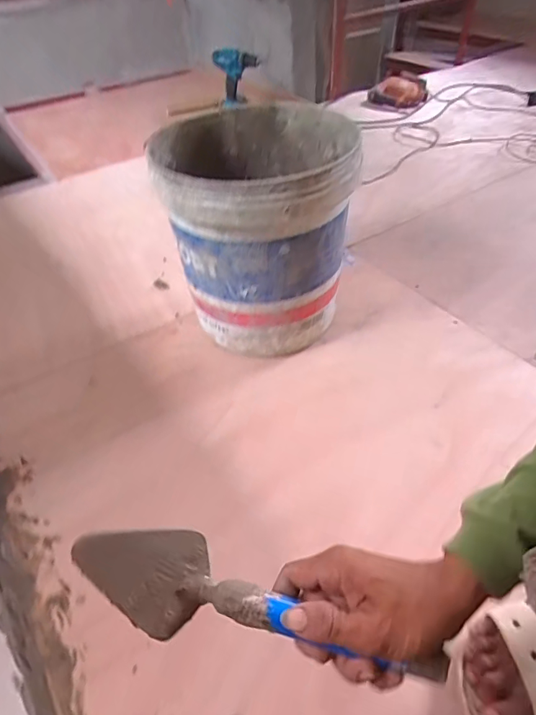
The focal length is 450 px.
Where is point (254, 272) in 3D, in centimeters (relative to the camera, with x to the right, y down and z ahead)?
(-2.0, -12.2, 64.1)

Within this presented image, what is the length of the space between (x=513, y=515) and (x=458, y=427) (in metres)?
0.372

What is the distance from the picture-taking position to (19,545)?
0.561m

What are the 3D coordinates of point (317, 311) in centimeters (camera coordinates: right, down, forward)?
(8.1, -7.5, 73.5)

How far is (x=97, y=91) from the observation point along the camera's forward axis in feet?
7.051

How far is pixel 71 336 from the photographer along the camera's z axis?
2.728 ft

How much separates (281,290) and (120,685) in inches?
20.30

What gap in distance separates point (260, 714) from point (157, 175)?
2.020 feet

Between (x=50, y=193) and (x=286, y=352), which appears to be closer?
(x=286, y=352)

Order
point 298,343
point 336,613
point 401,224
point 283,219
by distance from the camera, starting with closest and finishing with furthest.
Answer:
1. point 336,613
2. point 283,219
3. point 298,343
4. point 401,224

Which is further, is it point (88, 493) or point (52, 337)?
point (52, 337)

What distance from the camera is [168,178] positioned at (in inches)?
22.54

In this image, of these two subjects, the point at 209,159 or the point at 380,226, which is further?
the point at 380,226

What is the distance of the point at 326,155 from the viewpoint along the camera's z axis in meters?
0.748

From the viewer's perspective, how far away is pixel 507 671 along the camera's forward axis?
414mm

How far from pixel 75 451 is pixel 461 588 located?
546 mm

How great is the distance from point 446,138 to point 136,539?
1.415m

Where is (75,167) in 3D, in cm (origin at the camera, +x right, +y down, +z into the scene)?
(-64.5, -63.4, 149.3)

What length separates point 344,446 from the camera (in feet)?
2.065

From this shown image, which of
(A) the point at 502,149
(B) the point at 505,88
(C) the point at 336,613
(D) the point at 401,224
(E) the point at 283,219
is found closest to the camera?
(C) the point at 336,613

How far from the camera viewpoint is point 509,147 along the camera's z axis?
124.4 centimetres

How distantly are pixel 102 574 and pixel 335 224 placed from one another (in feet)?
1.668

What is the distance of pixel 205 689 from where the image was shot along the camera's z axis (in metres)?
0.446
